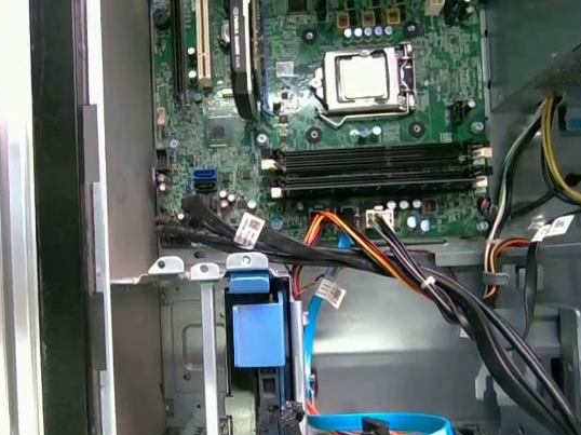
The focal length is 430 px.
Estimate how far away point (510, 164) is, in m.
0.30
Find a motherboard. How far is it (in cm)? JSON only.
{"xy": [298, 108], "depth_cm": 31.7}
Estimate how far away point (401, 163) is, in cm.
30.5
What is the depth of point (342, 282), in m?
0.33
